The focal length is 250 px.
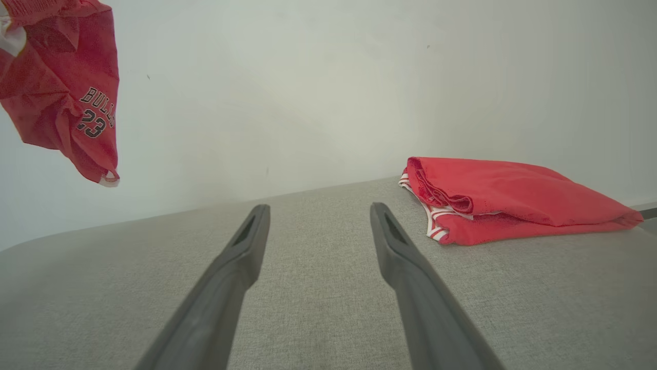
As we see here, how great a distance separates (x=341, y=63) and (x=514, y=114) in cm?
38.8

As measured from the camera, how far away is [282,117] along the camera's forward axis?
54.1cm

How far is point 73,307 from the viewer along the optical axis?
258mm

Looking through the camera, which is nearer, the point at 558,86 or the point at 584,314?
the point at 584,314

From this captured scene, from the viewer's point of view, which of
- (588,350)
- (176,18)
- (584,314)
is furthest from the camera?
(176,18)

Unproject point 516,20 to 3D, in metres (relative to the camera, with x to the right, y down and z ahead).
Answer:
(0.357, -0.348, 0.465)

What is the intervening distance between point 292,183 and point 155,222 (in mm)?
288

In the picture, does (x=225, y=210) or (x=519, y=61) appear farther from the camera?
(x=519, y=61)

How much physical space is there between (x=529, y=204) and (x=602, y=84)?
508 millimetres

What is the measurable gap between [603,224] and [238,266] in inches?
14.00

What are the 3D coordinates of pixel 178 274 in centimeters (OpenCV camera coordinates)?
(-17.0, 8.0, 28.0)

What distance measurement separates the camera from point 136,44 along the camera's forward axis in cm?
48.0

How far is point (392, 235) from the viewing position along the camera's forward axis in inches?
3.62

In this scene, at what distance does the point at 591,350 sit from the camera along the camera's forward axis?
0.157m

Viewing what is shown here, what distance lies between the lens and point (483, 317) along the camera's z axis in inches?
7.42

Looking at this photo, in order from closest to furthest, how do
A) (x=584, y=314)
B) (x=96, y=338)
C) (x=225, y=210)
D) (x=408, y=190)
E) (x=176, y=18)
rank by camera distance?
(x=584, y=314)
(x=96, y=338)
(x=408, y=190)
(x=225, y=210)
(x=176, y=18)

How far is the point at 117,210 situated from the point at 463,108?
86.3 centimetres

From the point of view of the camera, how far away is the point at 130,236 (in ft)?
1.264

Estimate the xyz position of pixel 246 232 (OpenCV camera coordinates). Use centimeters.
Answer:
(-3.1, 1.1, 9.3)

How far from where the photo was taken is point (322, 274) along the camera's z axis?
247mm

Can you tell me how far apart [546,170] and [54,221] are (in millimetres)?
1092

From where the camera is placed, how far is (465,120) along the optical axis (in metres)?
0.544

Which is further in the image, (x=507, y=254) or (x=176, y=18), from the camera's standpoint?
(x=176, y=18)
